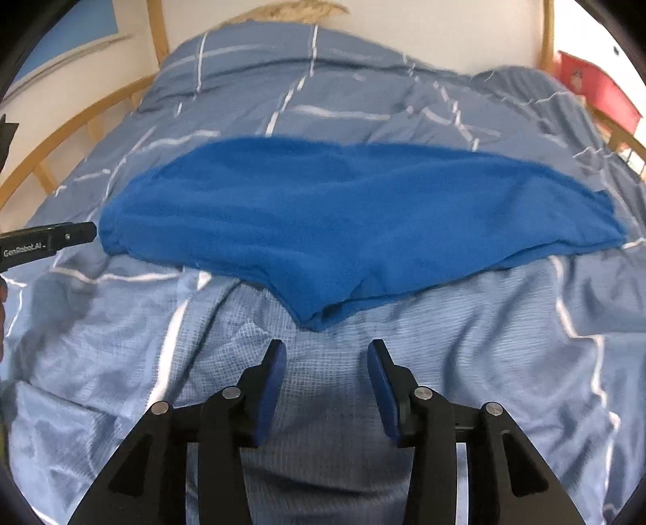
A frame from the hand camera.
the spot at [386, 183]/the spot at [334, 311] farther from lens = the spot at [386, 183]
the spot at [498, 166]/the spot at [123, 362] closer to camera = the spot at [123, 362]
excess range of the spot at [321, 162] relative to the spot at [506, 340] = 9 cm
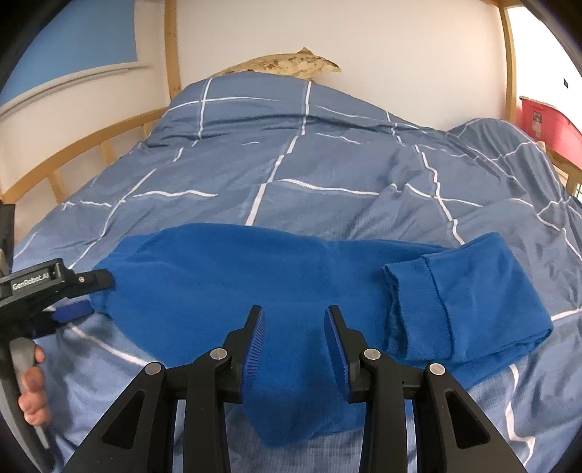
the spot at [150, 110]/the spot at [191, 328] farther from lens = the spot at [150, 110]
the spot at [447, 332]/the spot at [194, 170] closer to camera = the spot at [447, 332]
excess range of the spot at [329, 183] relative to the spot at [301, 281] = 15 cm
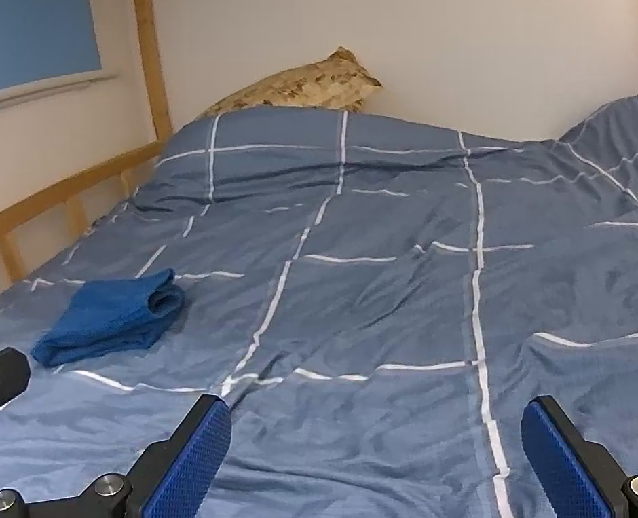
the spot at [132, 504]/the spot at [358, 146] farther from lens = the spot at [358, 146]
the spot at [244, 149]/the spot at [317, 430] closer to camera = the spot at [317, 430]
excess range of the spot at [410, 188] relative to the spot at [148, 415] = 47 cm
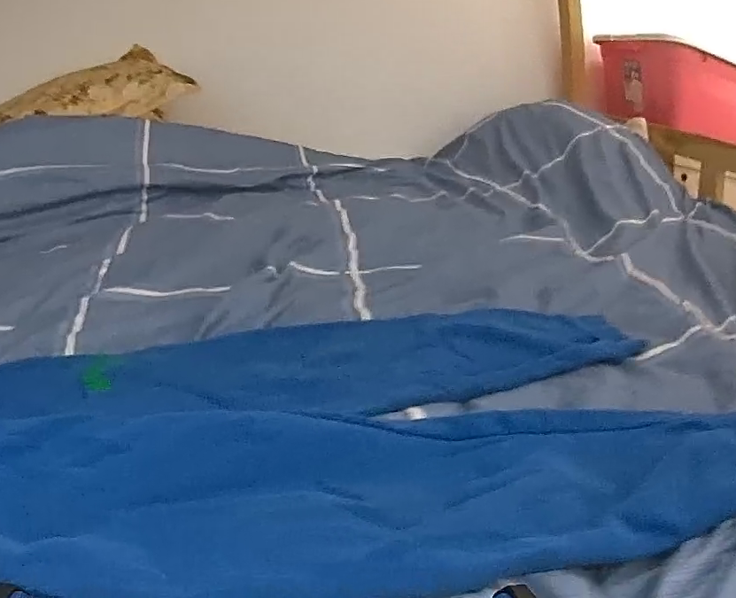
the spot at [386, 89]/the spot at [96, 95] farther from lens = the spot at [386, 89]
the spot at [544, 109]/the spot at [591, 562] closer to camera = the spot at [591, 562]
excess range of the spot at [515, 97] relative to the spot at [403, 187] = 37 cm
